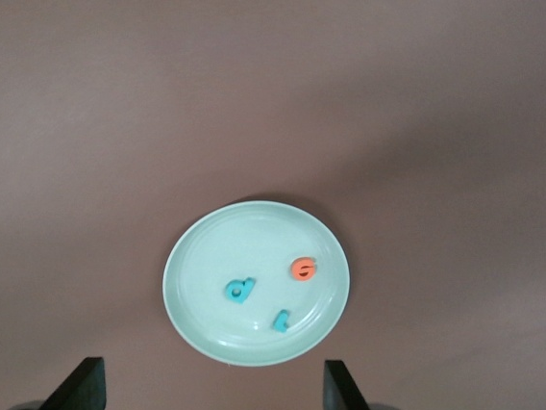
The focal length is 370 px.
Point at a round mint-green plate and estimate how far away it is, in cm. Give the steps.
Location: (252, 240)
Endpoints: (163, 283), (349, 283)
Span in pixels = 349 - 163 = 186 px
Real span ≈ 19.6 cm
Depth = focal length * real span / span in pixels = 370 * 19.6 / 186 = 39.0 cm
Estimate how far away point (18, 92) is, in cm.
34.5
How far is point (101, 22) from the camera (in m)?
0.325
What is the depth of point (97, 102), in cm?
34.9
